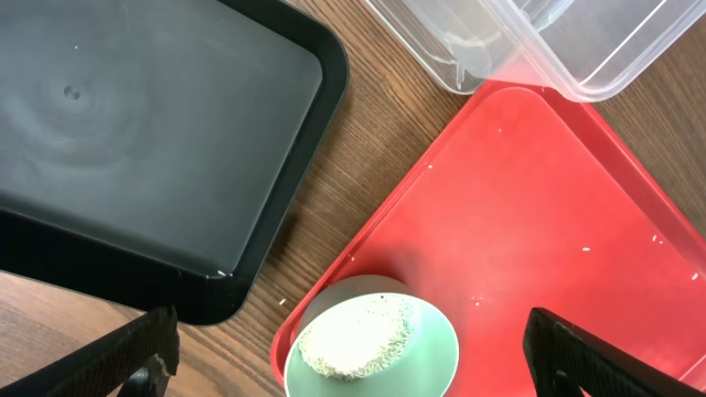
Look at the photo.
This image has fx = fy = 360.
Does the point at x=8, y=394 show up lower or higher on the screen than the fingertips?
lower
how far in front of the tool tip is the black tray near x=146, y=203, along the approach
13.0 cm
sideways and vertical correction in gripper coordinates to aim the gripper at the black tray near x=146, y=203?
13.1 cm left and 2.9 cm down
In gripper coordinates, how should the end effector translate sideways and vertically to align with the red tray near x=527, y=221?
13.6 cm right and 6.5 cm down
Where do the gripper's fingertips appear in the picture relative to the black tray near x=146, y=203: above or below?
below
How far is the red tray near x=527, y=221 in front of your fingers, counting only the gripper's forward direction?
17.2 cm
